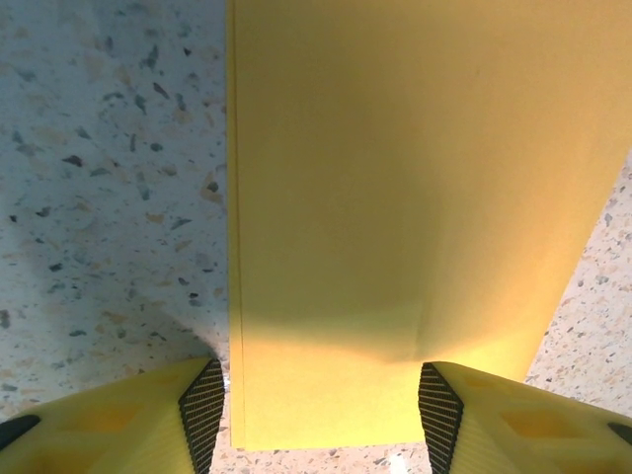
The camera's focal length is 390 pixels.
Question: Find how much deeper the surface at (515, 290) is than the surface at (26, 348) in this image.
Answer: 29 millimetres

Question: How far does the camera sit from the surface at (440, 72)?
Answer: 74 millimetres

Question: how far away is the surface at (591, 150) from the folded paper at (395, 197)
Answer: 51 millimetres

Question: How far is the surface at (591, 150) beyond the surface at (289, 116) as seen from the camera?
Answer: 22 millimetres

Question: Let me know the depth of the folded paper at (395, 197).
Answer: 84 millimetres

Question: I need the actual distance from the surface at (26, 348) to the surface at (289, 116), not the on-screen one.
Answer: 71 millimetres

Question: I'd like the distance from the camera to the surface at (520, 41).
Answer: 75 millimetres

